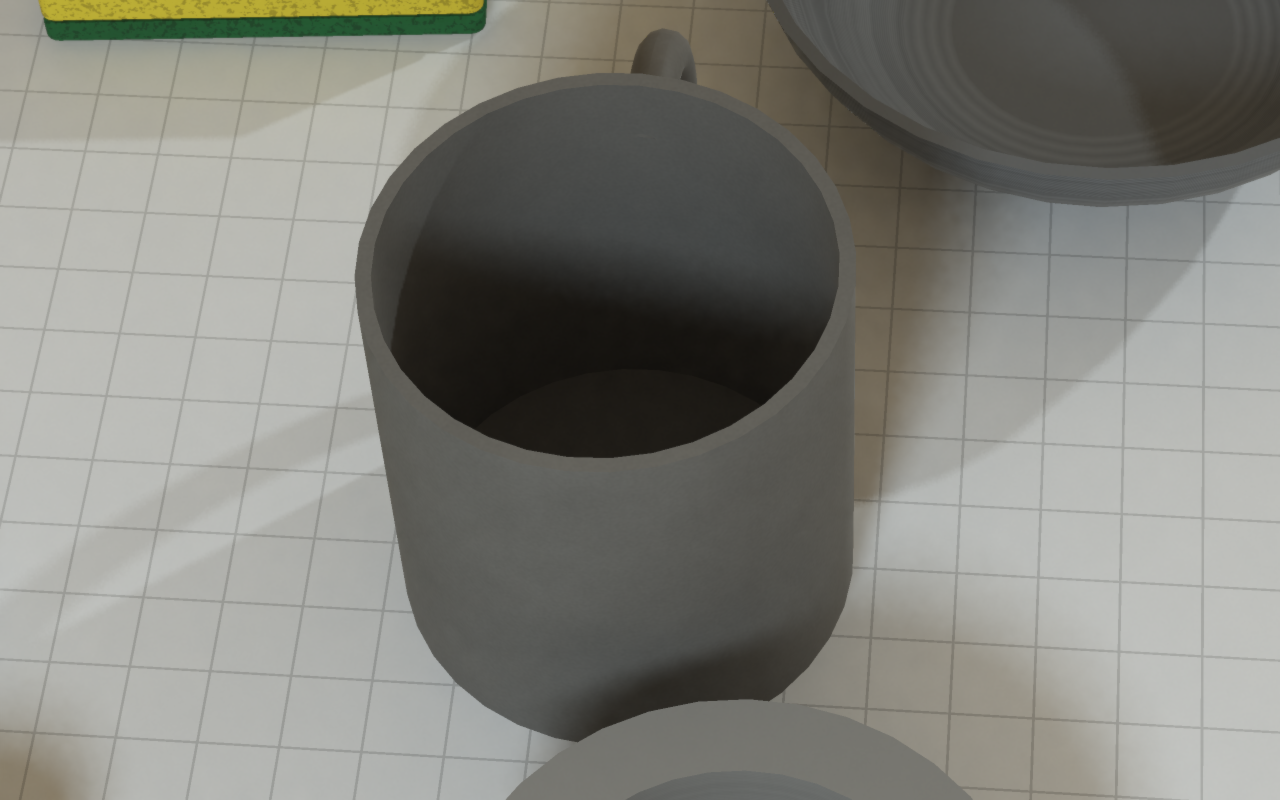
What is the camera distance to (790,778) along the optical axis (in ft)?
2.180

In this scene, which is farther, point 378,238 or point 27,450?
point 27,450

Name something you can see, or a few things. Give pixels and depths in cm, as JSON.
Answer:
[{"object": "mug", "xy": [614, 341], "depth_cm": 76.4}]

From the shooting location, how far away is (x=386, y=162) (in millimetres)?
812

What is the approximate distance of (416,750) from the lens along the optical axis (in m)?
0.726

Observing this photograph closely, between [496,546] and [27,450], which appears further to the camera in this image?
[27,450]

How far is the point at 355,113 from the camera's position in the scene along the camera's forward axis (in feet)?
2.693

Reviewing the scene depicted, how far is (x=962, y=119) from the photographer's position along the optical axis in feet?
2.644

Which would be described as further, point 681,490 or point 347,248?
point 347,248

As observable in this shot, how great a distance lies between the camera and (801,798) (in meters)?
0.669

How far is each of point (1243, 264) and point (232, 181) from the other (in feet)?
0.724

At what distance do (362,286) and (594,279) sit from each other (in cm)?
8.5

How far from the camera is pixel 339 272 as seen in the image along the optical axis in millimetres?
795

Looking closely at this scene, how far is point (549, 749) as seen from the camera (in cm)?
72.5

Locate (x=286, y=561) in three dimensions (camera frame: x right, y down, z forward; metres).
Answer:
(-0.072, 0.033, 0.753)

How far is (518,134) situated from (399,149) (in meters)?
0.115

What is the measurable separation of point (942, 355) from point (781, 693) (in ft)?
0.292

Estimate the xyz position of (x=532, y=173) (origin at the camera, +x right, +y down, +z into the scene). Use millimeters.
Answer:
(-21, -44, 714)
